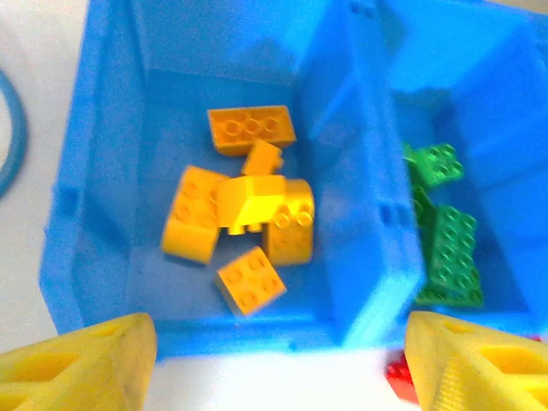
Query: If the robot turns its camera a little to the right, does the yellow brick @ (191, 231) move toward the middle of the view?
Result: no
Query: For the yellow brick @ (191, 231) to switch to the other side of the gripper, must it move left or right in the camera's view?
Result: right
